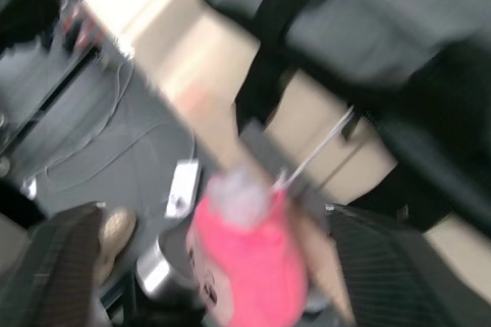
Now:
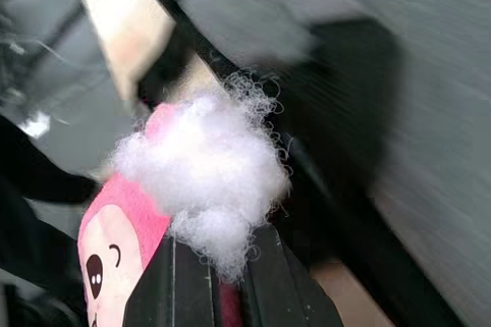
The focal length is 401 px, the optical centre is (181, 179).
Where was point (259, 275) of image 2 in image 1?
on the gripper
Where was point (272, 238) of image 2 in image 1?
on the gripper
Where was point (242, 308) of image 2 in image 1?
on the gripper
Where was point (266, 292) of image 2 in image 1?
on the gripper
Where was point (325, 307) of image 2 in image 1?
on the gripper
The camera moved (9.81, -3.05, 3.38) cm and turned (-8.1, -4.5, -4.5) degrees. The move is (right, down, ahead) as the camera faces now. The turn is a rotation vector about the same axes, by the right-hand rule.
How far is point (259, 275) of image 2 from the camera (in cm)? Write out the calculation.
Match in image 1: it moves with the camera, so can't triangulate
Depth ≈ 6.8 cm
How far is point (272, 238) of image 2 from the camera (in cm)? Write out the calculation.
Match in image 1: it moves with the camera, so can't triangulate
Depth ≈ 7.5 cm
